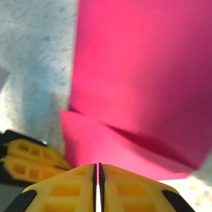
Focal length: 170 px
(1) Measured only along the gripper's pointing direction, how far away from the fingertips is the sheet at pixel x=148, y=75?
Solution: It's 26 millimetres.
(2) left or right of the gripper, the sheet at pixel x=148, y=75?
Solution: Going by the photo, right.
